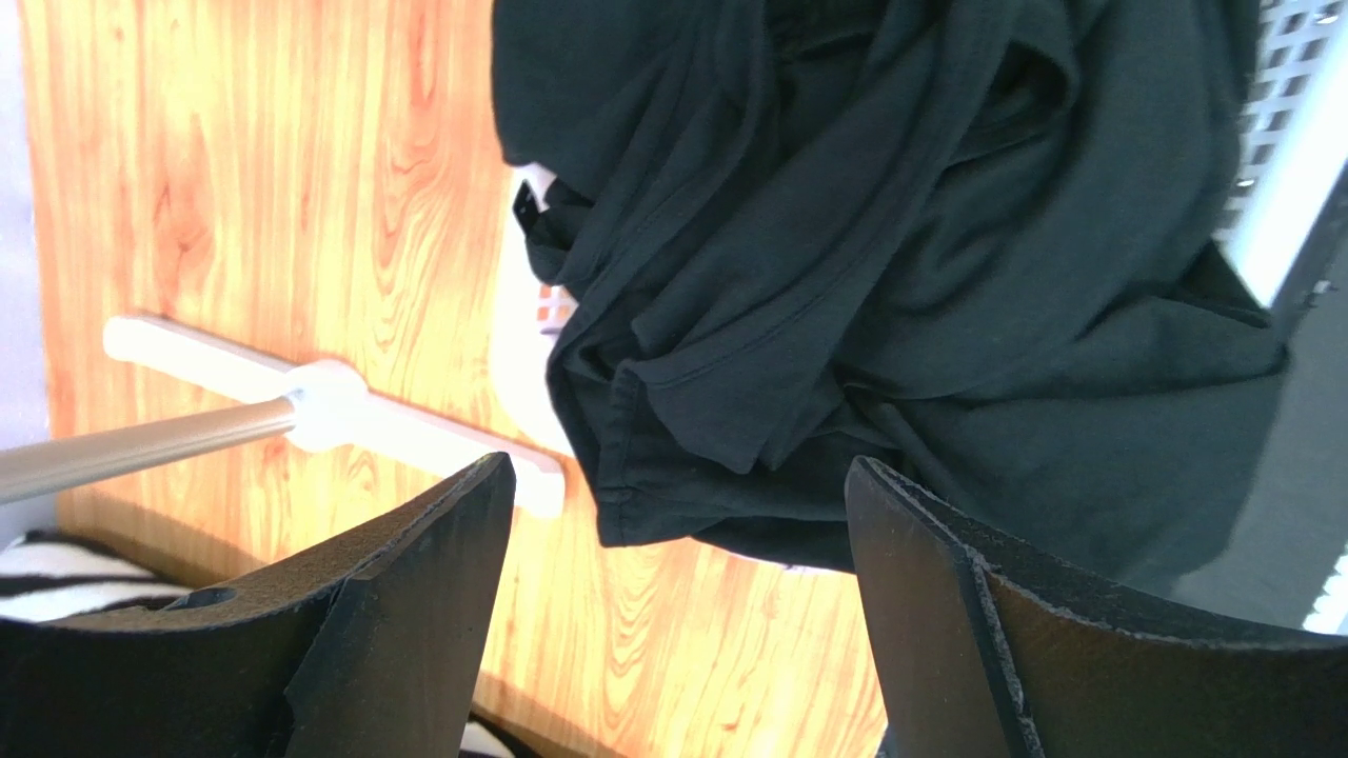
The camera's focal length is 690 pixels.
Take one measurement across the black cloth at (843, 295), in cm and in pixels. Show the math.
Physical size ~ 21.5 cm
Opposite edges: (574, 295), (1244, 295)
Size in the image = 1244 - 574 = 670 px
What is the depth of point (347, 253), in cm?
44.5
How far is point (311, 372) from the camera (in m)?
0.444
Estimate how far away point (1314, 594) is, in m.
0.315
